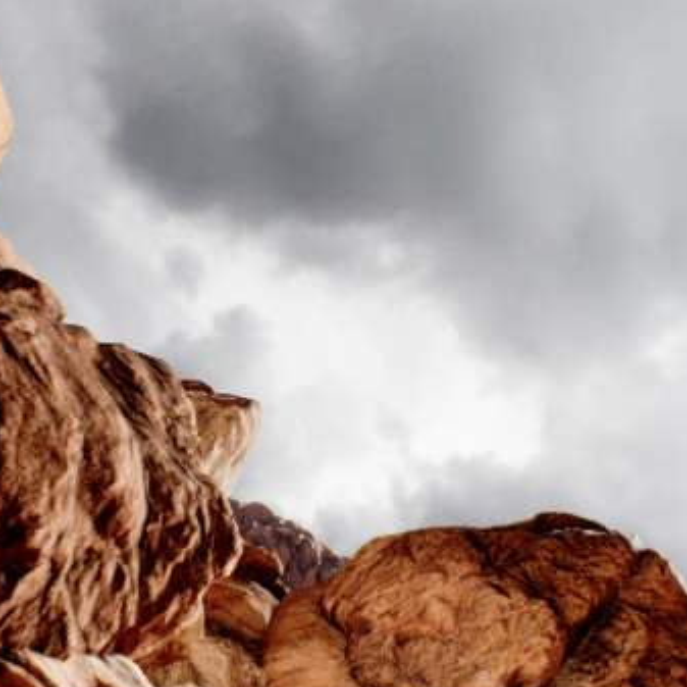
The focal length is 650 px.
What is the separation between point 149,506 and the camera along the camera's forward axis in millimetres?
20361

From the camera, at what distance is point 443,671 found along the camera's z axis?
32.1 metres

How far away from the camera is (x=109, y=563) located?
1845 cm

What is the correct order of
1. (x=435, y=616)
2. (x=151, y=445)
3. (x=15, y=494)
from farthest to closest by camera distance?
(x=435, y=616) > (x=151, y=445) > (x=15, y=494)

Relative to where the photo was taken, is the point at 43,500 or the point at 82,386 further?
the point at 82,386

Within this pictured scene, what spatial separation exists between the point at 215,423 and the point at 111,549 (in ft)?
71.8

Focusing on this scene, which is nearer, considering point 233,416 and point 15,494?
point 15,494

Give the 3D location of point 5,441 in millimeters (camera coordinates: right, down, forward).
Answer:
(-8296, 2414, 14883)

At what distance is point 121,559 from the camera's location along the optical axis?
18960 mm

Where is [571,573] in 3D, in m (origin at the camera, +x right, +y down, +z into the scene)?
(11.01, 11.50, 33.15)

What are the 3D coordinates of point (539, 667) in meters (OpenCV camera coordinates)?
(8.37, 14.29, 28.95)

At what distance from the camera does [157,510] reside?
68.1 ft

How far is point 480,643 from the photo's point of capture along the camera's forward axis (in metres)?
31.6

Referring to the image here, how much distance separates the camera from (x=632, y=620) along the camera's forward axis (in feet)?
103

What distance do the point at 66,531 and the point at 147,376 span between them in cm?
1016

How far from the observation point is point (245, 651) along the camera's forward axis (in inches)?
1554

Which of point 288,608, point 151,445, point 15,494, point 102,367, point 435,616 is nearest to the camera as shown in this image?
point 15,494

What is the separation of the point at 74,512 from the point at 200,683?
67.1 feet

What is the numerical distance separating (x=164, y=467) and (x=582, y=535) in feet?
81.4

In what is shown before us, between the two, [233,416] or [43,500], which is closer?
[43,500]

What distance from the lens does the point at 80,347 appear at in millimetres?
22305

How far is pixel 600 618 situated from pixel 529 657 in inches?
194

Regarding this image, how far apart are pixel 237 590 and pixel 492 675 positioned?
21.5 m
